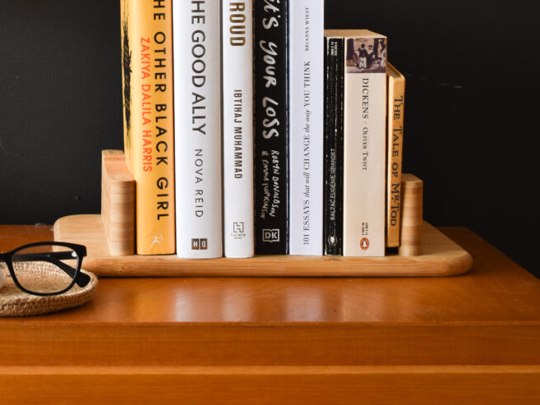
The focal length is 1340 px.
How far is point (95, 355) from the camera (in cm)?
101.1
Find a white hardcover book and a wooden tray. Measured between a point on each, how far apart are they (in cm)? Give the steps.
White hardcover book: at (196, 108), depth ≈ 110.3 cm
Wooden tray: at (171, 264), depth ≈ 110.9 cm
Offset across the image ≈ 13.1 cm
Depth offset = 110.9 - 110.3 = 0.6 cm
Straight-line distance = √(offset across the image² + depth offset²) = √(13.1² + 0.6²) = 13.1 cm
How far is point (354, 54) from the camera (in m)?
1.11
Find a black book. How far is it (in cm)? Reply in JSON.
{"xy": [270, 121], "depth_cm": 111.8}
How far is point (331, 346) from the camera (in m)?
1.01
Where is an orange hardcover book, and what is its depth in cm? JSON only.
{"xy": [150, 99], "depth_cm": 110.7}
